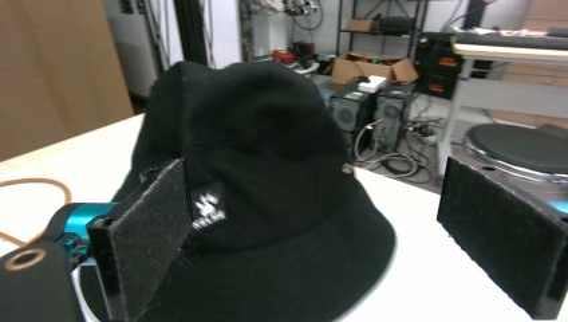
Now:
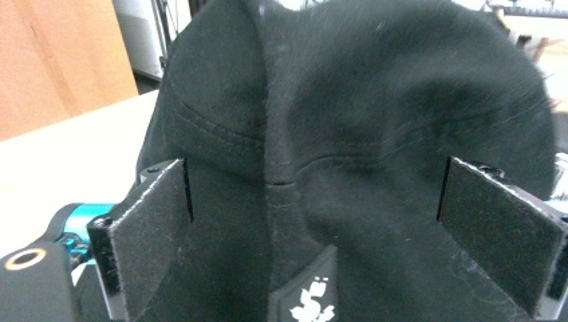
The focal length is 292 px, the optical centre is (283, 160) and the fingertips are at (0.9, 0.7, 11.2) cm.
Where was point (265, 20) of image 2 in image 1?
[186, 83]
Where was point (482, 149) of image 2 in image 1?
[304, 137]
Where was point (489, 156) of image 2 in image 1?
[308, 140]
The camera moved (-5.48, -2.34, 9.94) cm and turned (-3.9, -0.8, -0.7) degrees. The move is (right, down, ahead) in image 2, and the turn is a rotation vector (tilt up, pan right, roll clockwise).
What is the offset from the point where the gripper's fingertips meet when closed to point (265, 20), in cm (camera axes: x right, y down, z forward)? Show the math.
Match in image 1: (186, 83)
Lens distortion: small
Without the rotation = (186, 83) rotated by (3.9, 0.8, 0.7) degrees = (190, 61)
Shift in x = 190 - 265 = -75 px
Pixels from centre = 190 - 283 = -93 px
Depth = (focal length * move right - pixels from centre * move ahead) / shift = (292 * (-5.48) - (-93) * 9.94) / (-75) = (-1600.16 - (-924.42)) / (-75) = -675.74 / (-75) = 9.0 cm
Right of the camera = (x - centre x) * depth / focal length = (265 - 283) * 9.0 / 292 = -0.6 cm
Down from the camera = (y - centre y) * depth / focal length = (20 - 160) * 9.0 / 292 = -4.3 cm
Offset = (right, down, depth) - fingertips = (-0.6, -4.3, 9.0) - (0.9, 0.7, 11.2) = (-1.5, -5.0, -2.2) cm
Between the fingers? no
